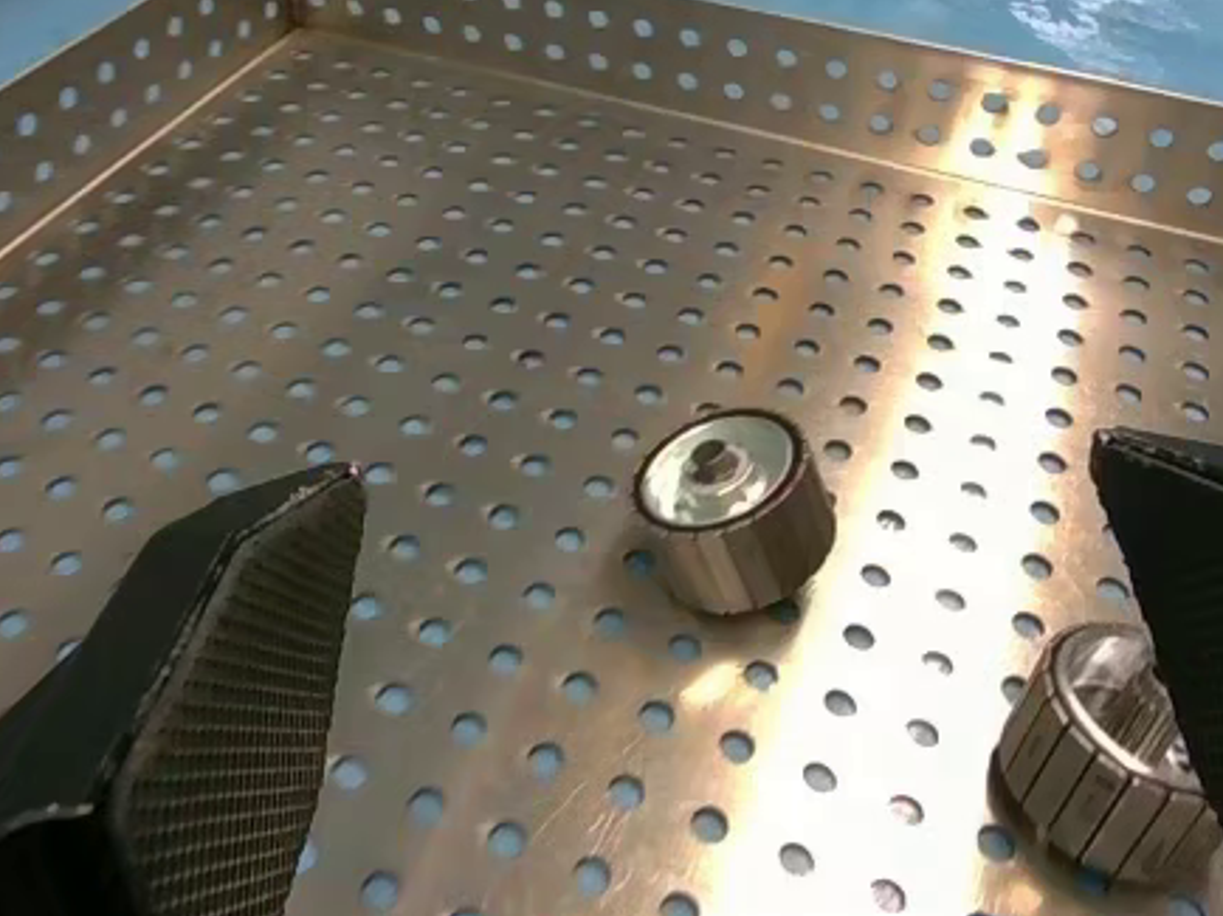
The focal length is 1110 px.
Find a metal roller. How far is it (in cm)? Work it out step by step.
Position in the image: (731, 497)
Edges: (695, 424), (774, 598)
Size in pixels = √((774 - 695)² + (598 - 424)²) = 191 px
Actual size ≈ 3.6 cm
Distance from the camera = focal length × actual size / size in pixels = 1110 × 3.6 / 191 = 20.9 cm
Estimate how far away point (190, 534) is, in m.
0.083
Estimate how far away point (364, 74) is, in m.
0.357
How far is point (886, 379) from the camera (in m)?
0.262
